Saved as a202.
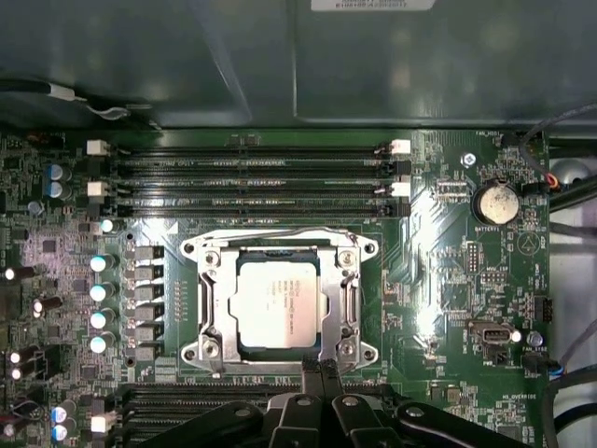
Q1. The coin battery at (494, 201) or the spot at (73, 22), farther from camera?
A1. The coin battery at (494, 201)

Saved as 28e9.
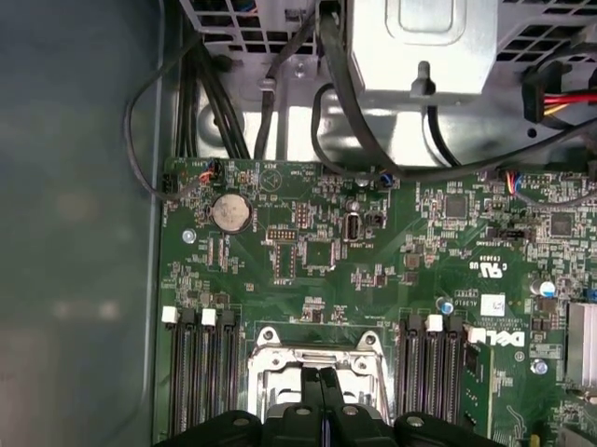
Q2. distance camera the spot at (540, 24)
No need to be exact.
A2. 17 centimeters

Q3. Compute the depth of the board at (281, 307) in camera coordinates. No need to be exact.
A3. 20 centimeters

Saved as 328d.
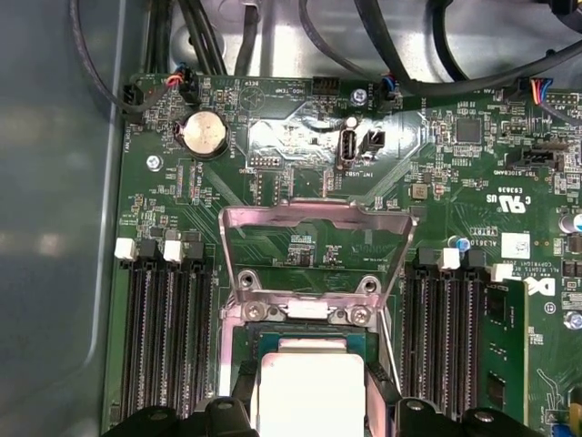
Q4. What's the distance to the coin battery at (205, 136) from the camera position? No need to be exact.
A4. 16 centimeters

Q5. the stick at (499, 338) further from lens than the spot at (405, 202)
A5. No

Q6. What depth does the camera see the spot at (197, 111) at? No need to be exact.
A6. 17 centimeters

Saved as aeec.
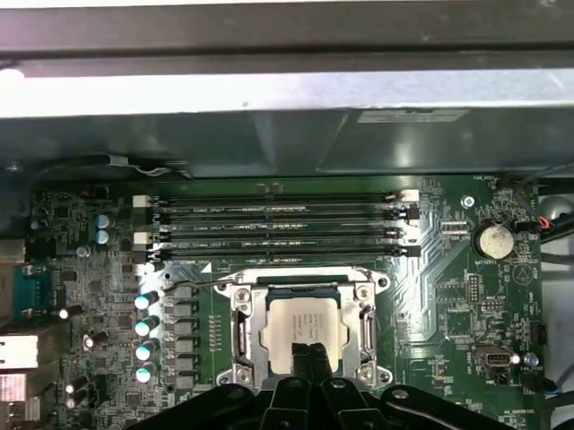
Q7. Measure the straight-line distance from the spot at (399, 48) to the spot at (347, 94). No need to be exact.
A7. 1 centimeter

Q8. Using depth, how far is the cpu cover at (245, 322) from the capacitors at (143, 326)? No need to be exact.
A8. 6 centimeters

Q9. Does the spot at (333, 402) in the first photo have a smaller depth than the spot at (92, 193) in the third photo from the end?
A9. Yes

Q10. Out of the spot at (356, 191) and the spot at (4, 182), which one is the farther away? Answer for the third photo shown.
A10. The spot at (356, 191)

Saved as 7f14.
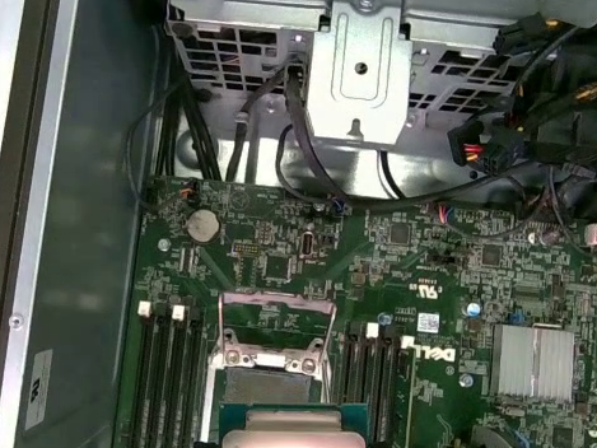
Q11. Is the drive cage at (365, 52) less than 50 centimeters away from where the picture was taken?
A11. Yes

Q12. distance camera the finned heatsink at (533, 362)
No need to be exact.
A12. 30 centimeters

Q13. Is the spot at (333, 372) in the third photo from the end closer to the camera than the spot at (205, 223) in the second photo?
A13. Yes

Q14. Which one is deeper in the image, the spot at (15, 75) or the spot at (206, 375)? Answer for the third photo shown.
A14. The spot at (206, 375)

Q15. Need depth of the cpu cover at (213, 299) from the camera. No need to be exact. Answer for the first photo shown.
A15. 19 centimeters

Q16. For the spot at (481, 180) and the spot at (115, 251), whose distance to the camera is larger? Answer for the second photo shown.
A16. The spot at (481, 180)

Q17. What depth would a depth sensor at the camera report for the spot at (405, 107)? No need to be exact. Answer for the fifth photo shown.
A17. 25 centimeters

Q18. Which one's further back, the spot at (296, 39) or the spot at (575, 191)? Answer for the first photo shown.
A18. The spot at (575, 191)

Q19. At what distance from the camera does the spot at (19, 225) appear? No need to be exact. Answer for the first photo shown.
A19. 19 centimeters

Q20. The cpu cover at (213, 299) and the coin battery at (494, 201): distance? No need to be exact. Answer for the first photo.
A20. 15 centimeters

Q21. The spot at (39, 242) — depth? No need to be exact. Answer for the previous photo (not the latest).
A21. 20 centimeters

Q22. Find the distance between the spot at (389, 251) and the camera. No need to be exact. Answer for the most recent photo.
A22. 32 centimeters

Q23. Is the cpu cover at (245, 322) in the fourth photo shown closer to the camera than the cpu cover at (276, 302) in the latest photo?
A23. Yes

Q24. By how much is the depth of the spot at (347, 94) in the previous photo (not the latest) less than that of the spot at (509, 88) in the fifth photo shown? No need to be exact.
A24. 23 centimeters

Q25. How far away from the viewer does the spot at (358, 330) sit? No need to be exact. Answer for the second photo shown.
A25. 20 centimeters

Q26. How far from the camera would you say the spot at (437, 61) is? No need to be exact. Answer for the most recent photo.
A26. 27 centimeters

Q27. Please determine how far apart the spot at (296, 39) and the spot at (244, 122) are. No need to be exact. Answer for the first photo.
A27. 9 centimeters

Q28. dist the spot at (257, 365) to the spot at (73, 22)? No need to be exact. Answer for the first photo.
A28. 16 centimeters

